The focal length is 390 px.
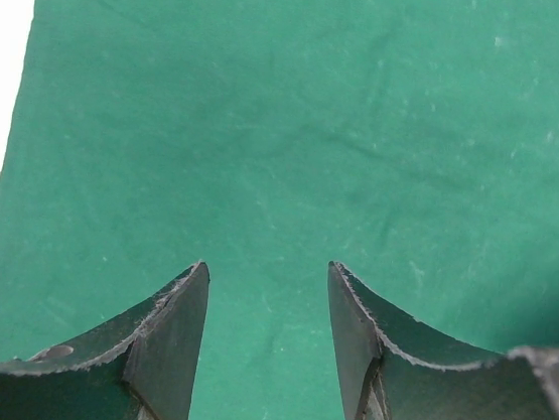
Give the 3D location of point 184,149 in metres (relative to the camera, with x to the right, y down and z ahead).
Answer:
(-0.056, -0.036, 0.234)

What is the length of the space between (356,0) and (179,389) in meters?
0.201

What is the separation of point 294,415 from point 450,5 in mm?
286

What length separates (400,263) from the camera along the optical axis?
249 millimetres

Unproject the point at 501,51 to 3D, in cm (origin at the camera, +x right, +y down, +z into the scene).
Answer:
(12.3, -8.7, 21.0)

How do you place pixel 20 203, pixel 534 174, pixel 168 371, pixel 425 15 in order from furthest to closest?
pixel 20 203 → pixel 534 174 → pixel 425 15 → pixel 168 371

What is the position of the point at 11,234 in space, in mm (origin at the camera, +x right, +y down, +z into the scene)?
(-173, 16, 257)

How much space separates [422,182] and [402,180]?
1.2cm

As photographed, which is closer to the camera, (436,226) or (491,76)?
(491,76)

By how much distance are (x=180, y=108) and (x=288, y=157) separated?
0.225 ft

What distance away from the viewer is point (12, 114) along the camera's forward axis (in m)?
0.233

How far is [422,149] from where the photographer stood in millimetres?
227

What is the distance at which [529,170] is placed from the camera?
0.228 meters

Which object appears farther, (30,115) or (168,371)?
(30,115)

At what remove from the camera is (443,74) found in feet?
0.706

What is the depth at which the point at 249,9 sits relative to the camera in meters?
0.210

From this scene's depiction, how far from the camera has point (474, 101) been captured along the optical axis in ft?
0.716

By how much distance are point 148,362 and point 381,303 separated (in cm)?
5.8

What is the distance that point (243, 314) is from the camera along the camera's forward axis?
10.46 inches

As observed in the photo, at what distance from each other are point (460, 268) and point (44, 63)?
278 millimetres

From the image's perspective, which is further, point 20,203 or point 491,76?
point 20,203

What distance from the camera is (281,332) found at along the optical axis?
268 mm

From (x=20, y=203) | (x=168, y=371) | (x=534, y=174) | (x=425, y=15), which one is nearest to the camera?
(x=168, y=371)
